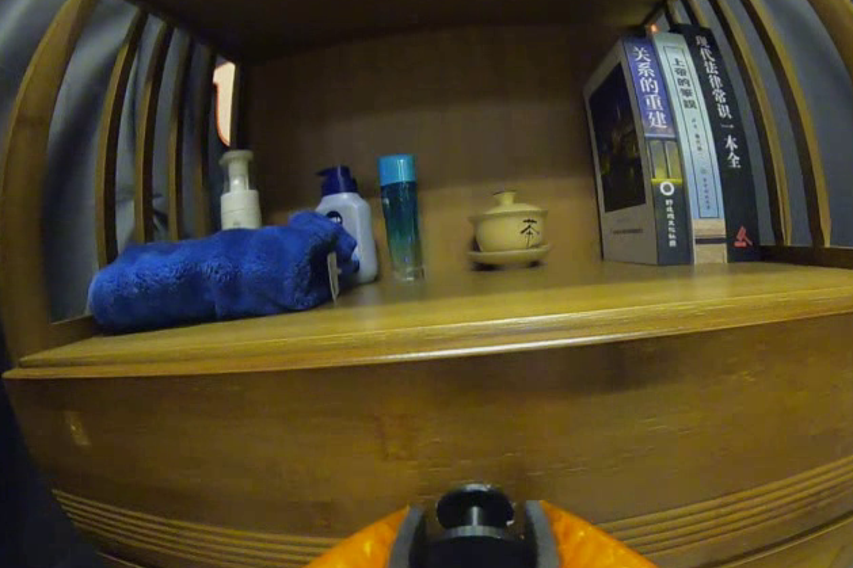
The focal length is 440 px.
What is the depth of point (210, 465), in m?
0.165
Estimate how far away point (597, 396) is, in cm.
15.8
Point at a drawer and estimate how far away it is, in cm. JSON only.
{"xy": [353, 452], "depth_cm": 16.3}
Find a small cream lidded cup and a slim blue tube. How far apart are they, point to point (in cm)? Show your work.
Small cream lidded cup: pixel (509, 227), depth ≈ 42.5 cm
Slim blue tube: pixel (399, 213), depth ≈ 43.4 cm
Gap in the image plane ≈ 11.3 cm
Depth gap = 43.4 - 42.5 = 0.9 cm
Total distance = √(gap in the image plane² + depth gap²) = √(11.3² + 0.9²) = 11.3 cm
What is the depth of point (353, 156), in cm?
49.0
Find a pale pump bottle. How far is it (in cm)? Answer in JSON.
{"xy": [240, 193], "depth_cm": 41.7}
